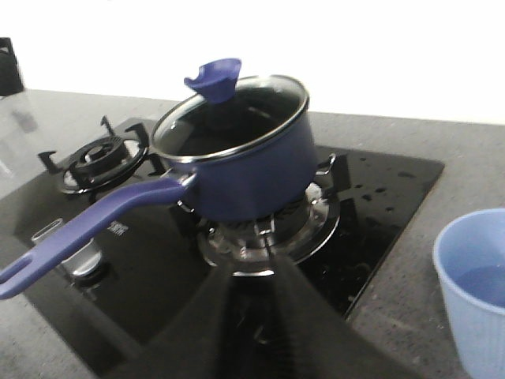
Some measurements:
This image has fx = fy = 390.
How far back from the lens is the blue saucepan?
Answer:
about 33.0 centimetres
